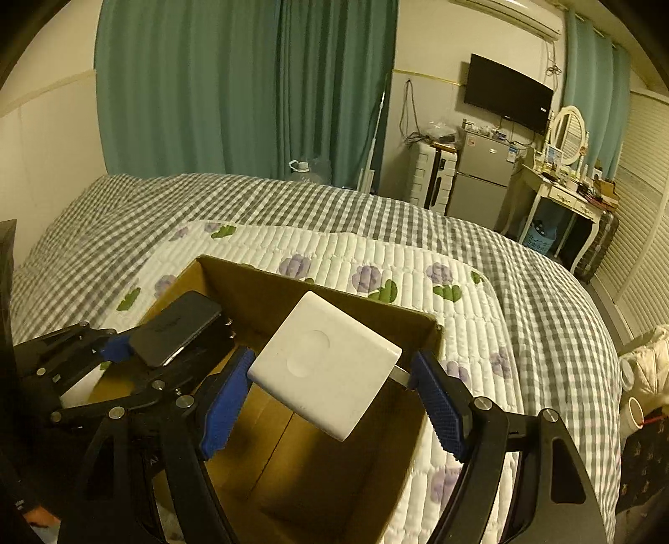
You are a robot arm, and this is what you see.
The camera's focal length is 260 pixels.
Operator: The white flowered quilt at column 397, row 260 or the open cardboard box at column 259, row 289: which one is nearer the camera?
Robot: The open cardboard box is nearer.
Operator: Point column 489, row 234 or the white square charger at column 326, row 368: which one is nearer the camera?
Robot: The white square charger at column 326, row 368 is nearer.
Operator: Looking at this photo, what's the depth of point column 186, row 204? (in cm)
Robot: Close to 45cm.
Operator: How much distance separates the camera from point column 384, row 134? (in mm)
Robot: About 1772mm from the camera.
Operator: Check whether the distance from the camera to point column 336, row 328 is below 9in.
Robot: yes
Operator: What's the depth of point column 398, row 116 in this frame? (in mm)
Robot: Somewhere near 1644mm.
